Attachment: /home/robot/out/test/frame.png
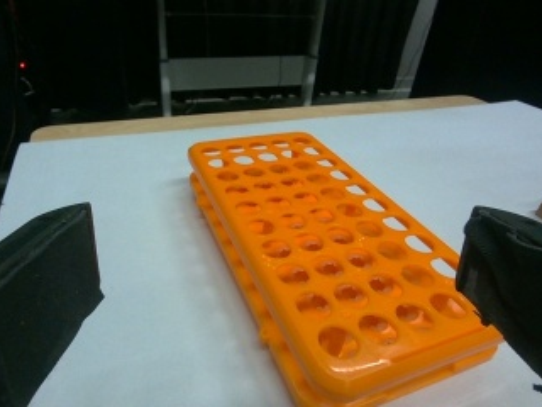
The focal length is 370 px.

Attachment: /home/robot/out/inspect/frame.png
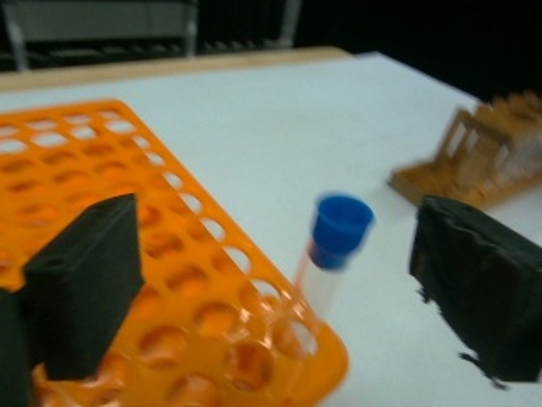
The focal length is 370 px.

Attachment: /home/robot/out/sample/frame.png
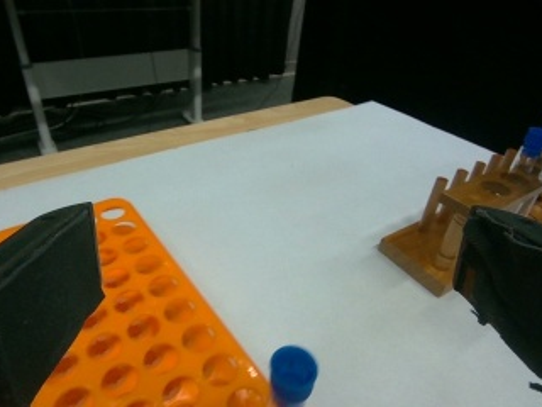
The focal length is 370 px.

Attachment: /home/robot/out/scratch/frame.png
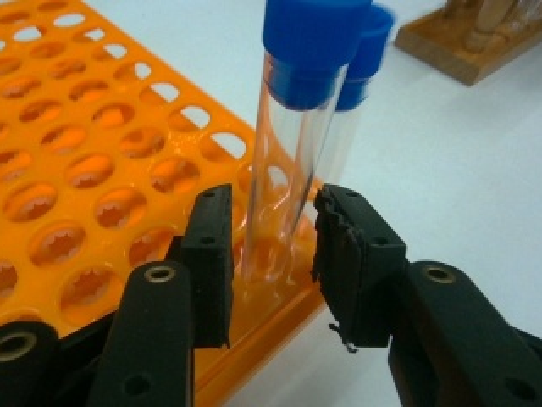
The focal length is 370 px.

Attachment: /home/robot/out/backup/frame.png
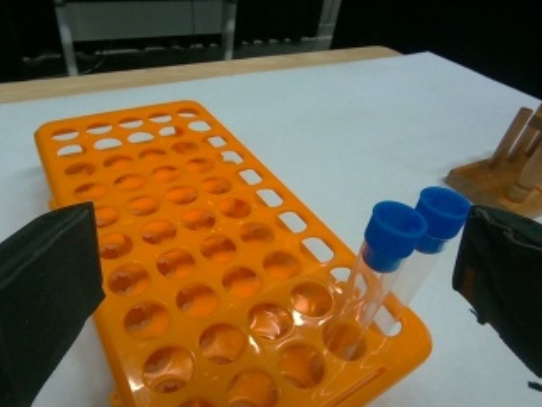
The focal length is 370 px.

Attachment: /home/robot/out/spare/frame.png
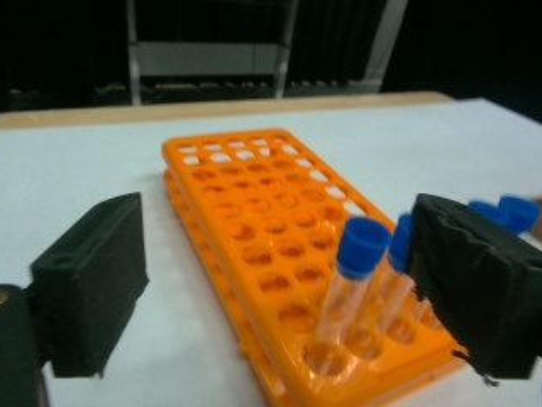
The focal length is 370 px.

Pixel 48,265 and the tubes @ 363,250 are 95 millimeters apart.
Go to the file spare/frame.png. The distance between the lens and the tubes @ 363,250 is 127 millimeters.
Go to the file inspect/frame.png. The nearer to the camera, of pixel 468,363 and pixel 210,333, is pixel 210,333.
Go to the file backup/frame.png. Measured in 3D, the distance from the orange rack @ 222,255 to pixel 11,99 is 355 millimeters.
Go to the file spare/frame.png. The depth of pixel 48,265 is 63 millimeters.
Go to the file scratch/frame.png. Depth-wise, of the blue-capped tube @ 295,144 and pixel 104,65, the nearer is the blue-capped tube @ 295,144.
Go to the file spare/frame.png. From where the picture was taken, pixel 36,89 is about 1713 millimeters away.
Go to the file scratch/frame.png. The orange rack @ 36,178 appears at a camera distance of 127 millimeters.
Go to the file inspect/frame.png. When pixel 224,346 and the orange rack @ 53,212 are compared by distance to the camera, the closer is pixel 224,346.
